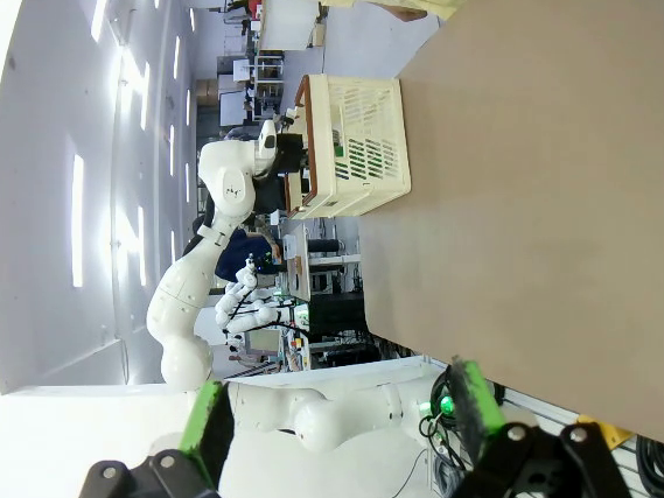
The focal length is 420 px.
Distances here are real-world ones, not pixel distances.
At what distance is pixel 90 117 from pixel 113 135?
0.520 meters

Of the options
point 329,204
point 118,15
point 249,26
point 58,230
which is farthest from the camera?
point 249,26

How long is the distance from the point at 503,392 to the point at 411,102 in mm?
619

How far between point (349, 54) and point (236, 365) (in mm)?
3285

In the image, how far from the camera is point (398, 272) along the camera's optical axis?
929 millimetres

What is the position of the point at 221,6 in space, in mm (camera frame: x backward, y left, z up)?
(-5316, 1643, 3566)

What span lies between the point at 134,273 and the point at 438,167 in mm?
4084

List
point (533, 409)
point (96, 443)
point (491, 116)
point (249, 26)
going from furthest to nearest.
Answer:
1. point (249, 26)
2. point (96, 443)
3. point (533, 409)
4. point (491, 116)

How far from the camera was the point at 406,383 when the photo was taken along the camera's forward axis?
101.0cm

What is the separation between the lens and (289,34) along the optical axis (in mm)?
4617

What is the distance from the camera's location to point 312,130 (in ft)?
2.575

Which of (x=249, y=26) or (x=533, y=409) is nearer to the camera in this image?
(x=533, y=409)

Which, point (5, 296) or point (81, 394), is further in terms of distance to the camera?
point (5, 296)

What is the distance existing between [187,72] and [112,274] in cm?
315.0

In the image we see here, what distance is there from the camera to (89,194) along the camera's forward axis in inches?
125.70

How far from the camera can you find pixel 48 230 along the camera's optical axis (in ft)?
8.263

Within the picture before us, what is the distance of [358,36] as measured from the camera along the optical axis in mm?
3456

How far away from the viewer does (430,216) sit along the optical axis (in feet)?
2.519

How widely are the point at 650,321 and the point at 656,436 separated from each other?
0.119 m

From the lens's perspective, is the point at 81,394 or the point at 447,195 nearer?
the point at 447,195

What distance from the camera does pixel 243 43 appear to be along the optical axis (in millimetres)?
5343

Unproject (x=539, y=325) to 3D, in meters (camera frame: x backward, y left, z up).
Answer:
(-0.483, -0.264, -0.097)

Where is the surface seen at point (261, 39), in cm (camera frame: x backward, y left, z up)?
(-458.4, 85.3, 252.8)
